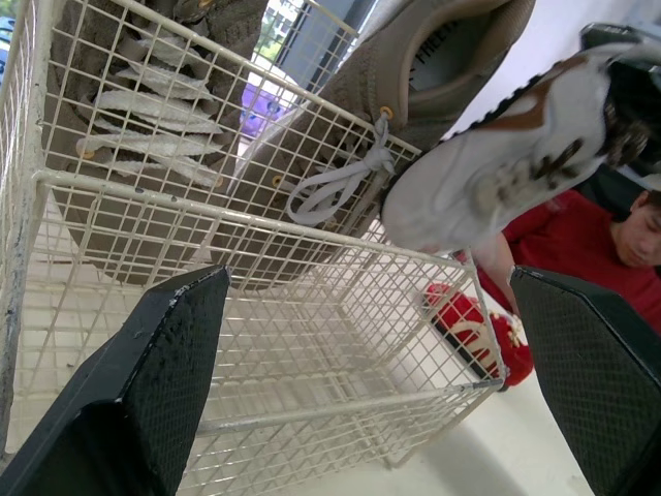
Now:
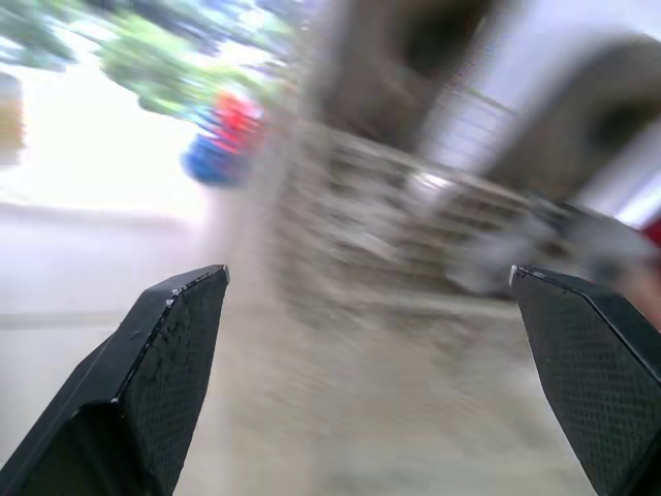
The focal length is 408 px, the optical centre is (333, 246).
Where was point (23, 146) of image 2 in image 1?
out of view
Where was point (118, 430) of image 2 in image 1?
on the gripper
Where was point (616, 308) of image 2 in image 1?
on the gripper
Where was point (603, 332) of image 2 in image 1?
on the gripper
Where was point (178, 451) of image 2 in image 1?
on the gripper
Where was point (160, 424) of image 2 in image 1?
on the gripper
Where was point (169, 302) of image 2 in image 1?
on the gripper
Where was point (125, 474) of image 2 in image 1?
on the gripper
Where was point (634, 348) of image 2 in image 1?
on the gripper
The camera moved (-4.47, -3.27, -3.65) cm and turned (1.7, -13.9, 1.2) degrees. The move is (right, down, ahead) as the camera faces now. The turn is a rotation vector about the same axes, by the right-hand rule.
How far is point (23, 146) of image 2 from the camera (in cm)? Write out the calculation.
Same point in image 1: out of view, so can't triangulate
Depth by eye ≈ 33.6 cm
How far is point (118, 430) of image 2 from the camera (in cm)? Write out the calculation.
Same point in image 1: it moves with the camera, so can't triangulate
Depth by eye ≈ 5.7 cm
